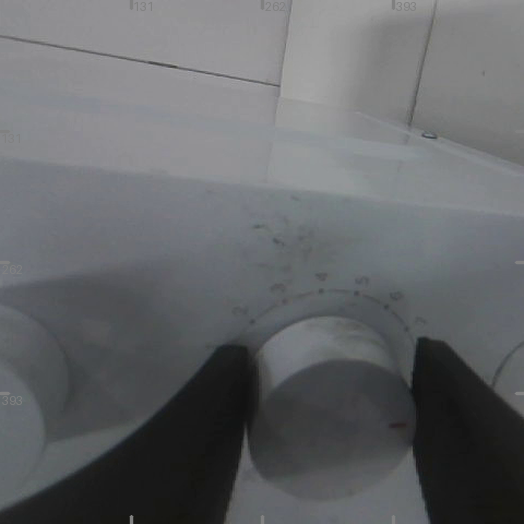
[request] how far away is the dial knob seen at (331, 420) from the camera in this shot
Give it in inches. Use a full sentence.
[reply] From the lens, the dial knob seen at (331, 420) is about 4.4 inches away.
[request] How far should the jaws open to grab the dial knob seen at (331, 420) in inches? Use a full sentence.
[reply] A grasp on the dial knob seen at (331, 420) requires a jaw opening of about 1.3 inches.
